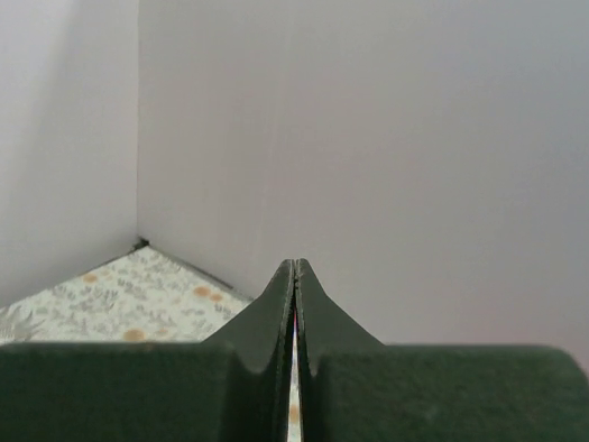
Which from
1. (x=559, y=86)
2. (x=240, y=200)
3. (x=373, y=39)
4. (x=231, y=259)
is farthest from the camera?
(x=231, y=259)

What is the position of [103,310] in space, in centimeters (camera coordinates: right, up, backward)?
(-40.3, -18.8, -93.7)

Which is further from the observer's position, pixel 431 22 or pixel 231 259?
pixel 231 259

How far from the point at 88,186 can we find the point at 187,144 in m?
0.252

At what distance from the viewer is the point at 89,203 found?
1.043 meters

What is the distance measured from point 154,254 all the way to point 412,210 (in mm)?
697

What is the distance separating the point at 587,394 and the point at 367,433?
0.66 inches

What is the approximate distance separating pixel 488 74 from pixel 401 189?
0.755 ft

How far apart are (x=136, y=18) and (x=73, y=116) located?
25.8 centimetres

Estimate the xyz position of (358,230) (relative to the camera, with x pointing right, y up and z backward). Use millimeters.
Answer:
(123, -18, -846)

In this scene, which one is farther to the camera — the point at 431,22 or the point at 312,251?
the point at 312,251

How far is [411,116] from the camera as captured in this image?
2.380 feet

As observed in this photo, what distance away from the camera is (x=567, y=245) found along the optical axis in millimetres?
653

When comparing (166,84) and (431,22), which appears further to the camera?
(166,84)

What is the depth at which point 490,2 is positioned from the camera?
0.616 meters

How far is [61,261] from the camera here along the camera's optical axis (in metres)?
1.035

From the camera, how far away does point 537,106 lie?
62.2cm

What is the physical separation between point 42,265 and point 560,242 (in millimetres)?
1028

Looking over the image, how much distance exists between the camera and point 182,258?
116.2 centimetres

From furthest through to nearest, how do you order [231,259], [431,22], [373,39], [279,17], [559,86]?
1. [231,259]
2. [279,17]
3. [373,39]
4. [431,22]
5. [559,86]

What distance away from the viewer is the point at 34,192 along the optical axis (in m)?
0.913

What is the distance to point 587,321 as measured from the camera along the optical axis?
667 mm

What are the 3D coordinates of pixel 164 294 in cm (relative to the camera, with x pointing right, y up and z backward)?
(-29.7, -16.8, -101.4)
